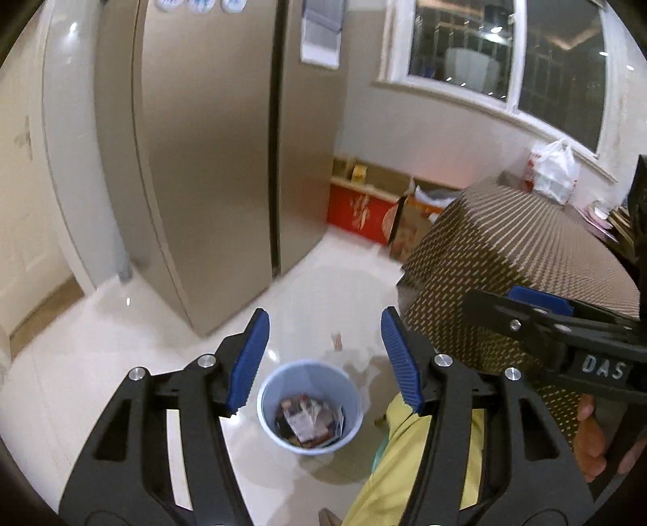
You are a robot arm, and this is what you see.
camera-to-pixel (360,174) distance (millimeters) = 1377
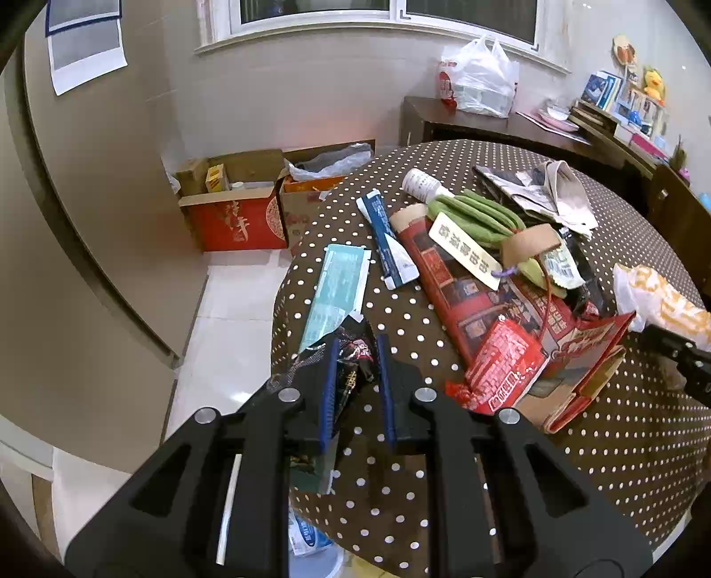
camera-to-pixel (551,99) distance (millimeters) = 811
